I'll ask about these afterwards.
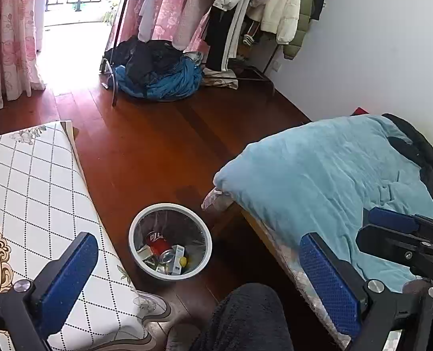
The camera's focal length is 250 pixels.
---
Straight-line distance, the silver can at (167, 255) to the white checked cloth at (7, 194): 49.5 cm.
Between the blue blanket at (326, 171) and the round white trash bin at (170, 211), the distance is 48.5 cm.
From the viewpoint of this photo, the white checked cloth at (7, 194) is 39.1 cm away.
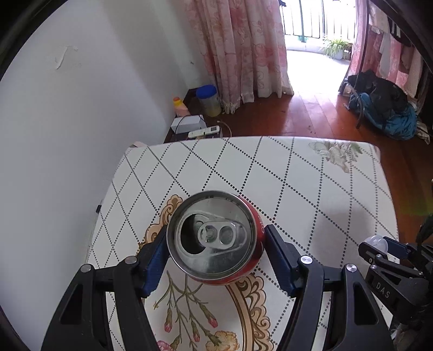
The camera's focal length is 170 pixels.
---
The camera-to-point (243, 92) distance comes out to 93.3 cm.
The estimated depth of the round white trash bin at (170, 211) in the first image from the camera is 74.6 cm.
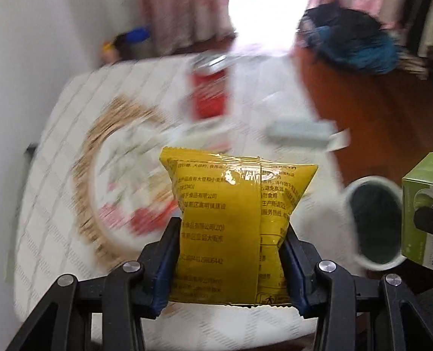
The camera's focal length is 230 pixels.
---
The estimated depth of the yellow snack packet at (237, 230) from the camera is 9.1 cm.
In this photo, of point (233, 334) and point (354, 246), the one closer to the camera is point (233, 334).
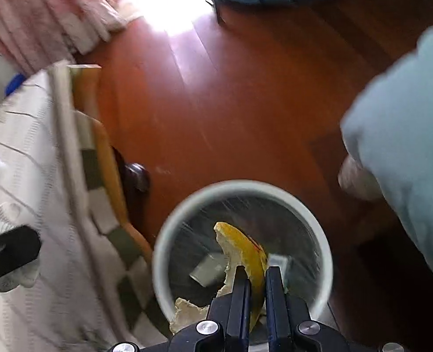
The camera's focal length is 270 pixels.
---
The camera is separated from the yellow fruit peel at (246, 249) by 11.9 cm.
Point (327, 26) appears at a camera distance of 84.8 cm.
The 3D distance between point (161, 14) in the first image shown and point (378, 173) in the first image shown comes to 152.4 cm.
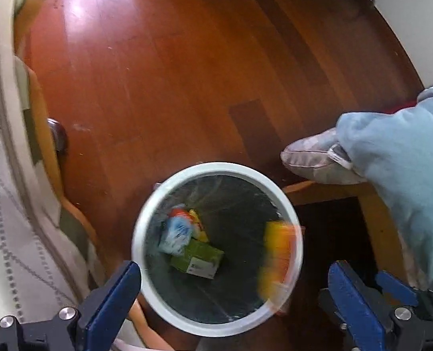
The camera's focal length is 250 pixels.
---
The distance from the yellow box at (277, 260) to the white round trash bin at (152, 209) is 20.8 cm.
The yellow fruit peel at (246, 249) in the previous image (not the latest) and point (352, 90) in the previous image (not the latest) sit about 76.1 cm from each other.
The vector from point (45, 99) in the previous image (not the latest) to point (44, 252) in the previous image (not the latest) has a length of 24.2 cm.
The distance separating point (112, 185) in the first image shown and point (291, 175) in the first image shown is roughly 75.3 cm.
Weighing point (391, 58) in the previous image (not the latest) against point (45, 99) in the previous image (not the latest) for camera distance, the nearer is point (45, 99) in the previous image (not the latest).
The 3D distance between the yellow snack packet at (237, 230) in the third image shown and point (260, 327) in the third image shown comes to 22.5 cm.
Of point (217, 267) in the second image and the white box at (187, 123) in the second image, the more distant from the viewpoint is the white box at (187, 123) in the second image.
